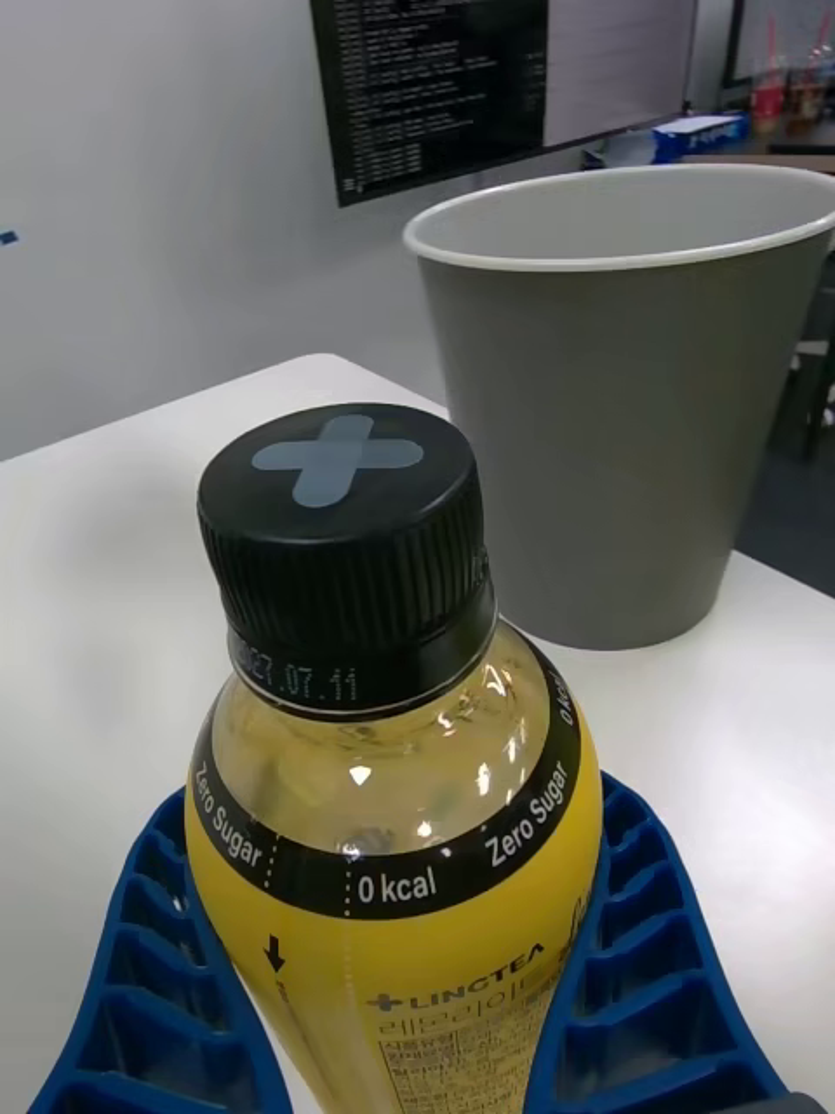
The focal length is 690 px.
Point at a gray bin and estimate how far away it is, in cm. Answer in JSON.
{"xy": [616, 385], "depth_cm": 29.2}
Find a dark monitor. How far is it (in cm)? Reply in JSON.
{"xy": [395, 94], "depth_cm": 130.2}
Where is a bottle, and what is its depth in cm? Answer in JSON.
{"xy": [404, 838], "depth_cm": 9.0}
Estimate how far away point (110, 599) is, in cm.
51.3
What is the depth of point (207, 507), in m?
0.085
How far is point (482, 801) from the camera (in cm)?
9.3
